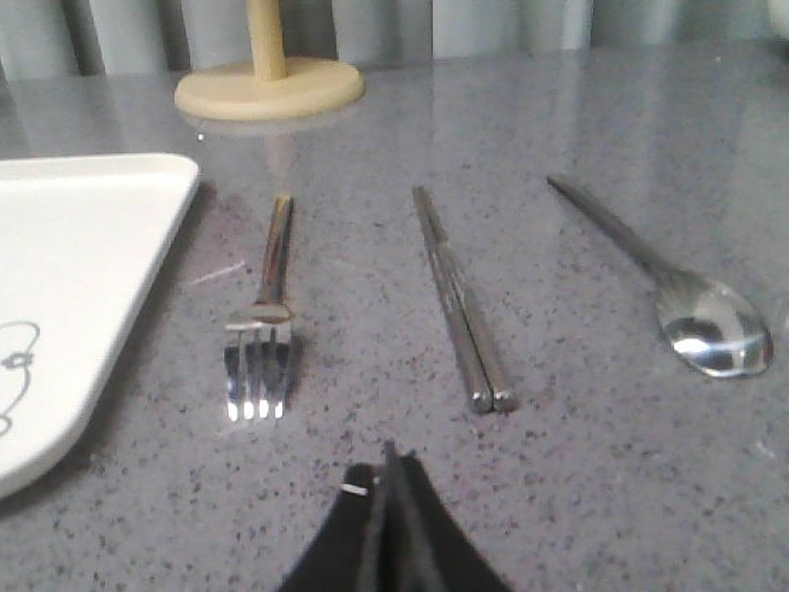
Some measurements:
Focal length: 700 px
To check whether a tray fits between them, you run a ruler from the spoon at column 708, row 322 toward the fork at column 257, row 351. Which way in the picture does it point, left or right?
left

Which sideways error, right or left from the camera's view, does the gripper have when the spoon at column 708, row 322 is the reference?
left

